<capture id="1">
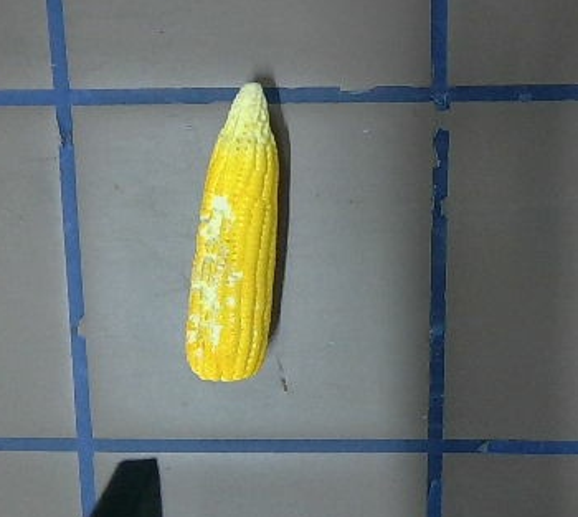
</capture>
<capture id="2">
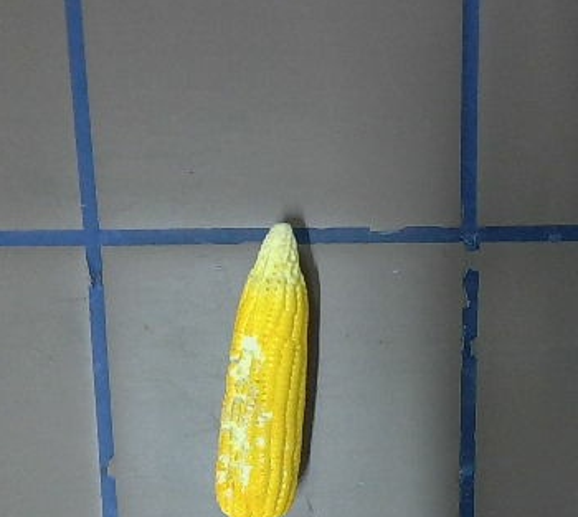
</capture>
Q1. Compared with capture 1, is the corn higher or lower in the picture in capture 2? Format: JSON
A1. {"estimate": "lower"}

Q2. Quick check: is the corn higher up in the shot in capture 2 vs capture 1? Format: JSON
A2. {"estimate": "no"}

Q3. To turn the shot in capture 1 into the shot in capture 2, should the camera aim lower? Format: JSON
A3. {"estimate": "no"}

